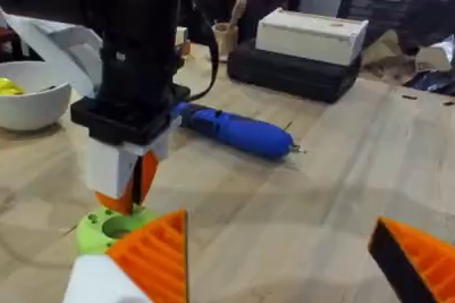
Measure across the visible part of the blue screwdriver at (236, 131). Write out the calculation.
Physical size ≈ 4.3 cm
Edges: (232, 147), (241, 117)
Size in pixels = √((241 - 232)² + (147 - 117)²) = 31 px
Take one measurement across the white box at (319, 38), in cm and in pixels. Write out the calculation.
Physical size ≈ 19.5 cm
Edges: (257, 29), (361, 44)
Size in pixels = √((361 - 257)² + (44 - 29)²) = 105 px
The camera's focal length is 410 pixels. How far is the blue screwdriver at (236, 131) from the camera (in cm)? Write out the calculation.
Depth = focal length × physical size / size in pixels = 410 × 4.3 / 31 = 56.9 cm
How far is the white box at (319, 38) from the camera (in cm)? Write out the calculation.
Depth = focal length × physical size / size in pixels = 410 × 19.5 / 105 = 76.1 cm
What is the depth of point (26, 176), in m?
0.527
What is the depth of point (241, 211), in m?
0.484
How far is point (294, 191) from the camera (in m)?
0.525
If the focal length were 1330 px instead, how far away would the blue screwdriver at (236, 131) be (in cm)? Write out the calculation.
Depth = focal length × physical size / size in pixels = 1330 × 4.3 / 31 = 184.5 cm
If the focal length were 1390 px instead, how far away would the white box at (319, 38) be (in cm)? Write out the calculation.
Depth = focal length × physical size / size in pixels = 1390 × 19.5 / 105 = 258.1 cm
